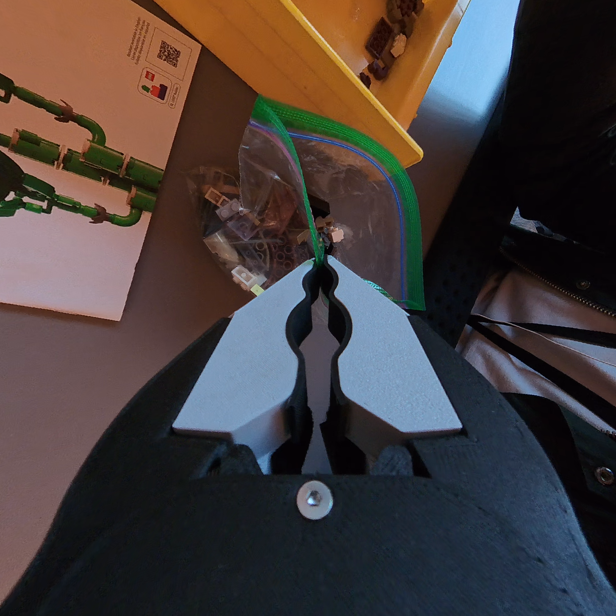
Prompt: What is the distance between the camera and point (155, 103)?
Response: 7.8 in

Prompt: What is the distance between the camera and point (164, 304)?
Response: 9.0 in

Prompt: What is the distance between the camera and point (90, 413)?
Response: 8.7 in

